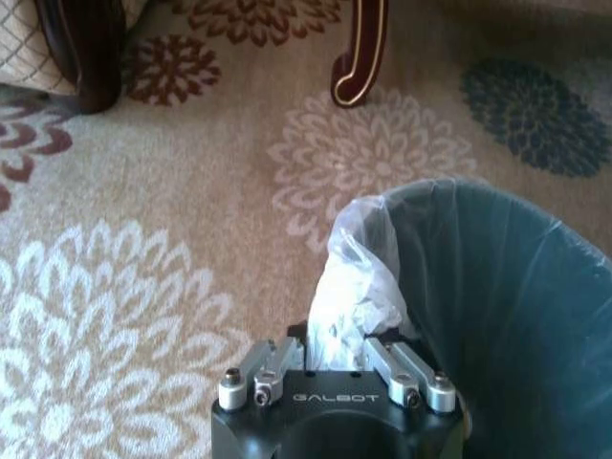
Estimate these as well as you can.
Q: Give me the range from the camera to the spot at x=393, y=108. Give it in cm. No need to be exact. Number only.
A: 71
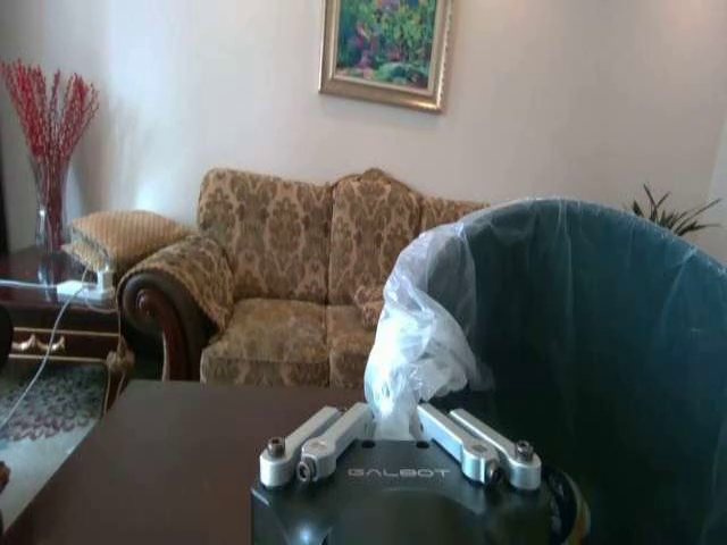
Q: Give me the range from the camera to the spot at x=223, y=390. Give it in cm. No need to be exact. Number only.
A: 117
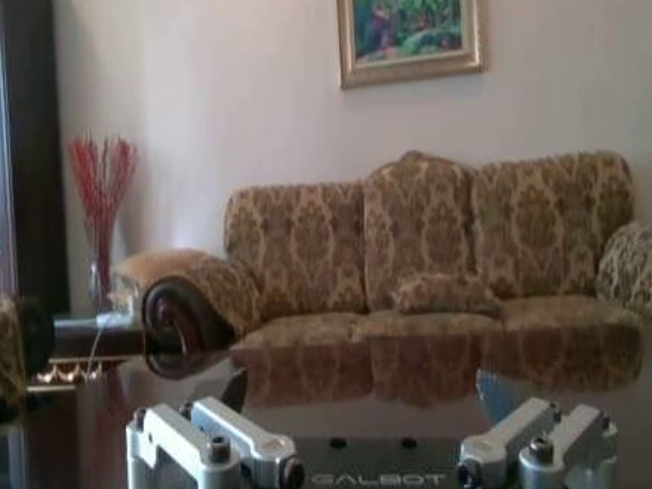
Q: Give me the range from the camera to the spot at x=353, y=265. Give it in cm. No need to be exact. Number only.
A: 243
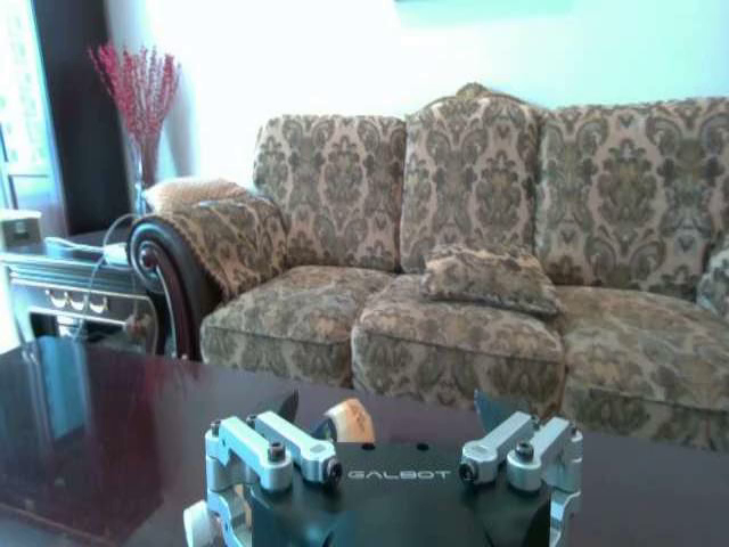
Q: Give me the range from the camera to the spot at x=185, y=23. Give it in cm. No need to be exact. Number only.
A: 211
